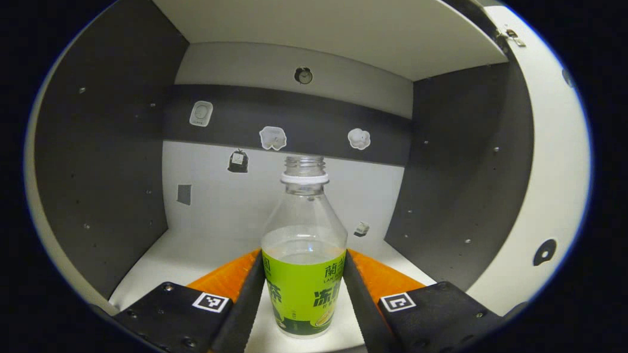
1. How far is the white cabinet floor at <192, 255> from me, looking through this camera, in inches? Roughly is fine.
Roughly 10 in from the viewpoint.
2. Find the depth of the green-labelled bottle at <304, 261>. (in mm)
It's about 104 mm away.
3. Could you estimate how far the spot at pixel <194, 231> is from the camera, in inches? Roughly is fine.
Roughly 12 in from the viewpoint.
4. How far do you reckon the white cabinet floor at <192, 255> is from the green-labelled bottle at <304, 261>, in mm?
The distance is about 263 mm.
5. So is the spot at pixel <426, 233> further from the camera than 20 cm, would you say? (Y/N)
Y
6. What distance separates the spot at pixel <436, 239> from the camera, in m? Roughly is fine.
About 0.27 m.
